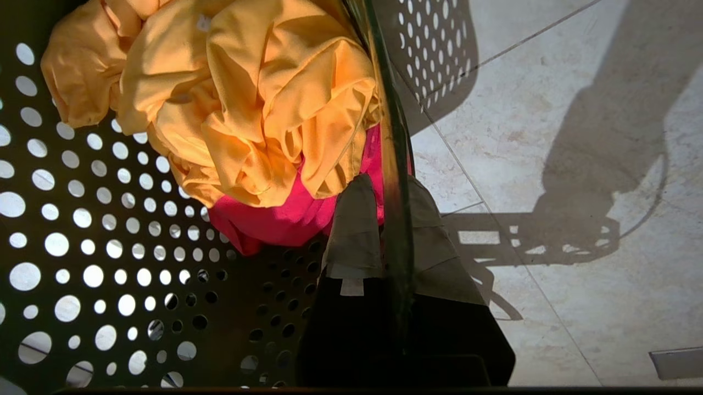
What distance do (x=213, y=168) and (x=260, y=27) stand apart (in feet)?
0.343

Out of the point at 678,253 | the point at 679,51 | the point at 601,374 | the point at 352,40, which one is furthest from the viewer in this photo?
the point at 601,374

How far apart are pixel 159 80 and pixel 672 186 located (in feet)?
2.005

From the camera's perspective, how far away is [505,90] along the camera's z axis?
1.381 ft

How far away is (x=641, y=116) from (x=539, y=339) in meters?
0.555

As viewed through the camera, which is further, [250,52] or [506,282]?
[506,282]

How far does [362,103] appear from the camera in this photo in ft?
0.731

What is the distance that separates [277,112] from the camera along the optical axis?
0.218 m

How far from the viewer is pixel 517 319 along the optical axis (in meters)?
0.741

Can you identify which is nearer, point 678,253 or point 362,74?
point 362,74

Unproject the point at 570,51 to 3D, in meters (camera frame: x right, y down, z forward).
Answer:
(0.239, -0.162, 0.377)

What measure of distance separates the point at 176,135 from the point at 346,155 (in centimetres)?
11.2

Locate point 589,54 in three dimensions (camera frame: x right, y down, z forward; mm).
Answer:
(260, -158, 376)

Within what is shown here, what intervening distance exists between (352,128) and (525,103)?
0.978 feet

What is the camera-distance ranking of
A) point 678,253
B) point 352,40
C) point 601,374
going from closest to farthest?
1. point 352,40
2. point 678,253
3. point 601,374

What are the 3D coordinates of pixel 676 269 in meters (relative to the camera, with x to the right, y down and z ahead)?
(0.533, 0.114, 0.564)

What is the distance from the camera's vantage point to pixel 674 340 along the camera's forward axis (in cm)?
68.5

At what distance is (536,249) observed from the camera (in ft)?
1.951

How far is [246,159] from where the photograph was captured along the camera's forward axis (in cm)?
23.4

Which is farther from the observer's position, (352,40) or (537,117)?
(537,117)

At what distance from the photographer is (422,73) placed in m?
0.428

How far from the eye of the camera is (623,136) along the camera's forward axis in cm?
43.1

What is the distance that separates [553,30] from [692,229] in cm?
39.0
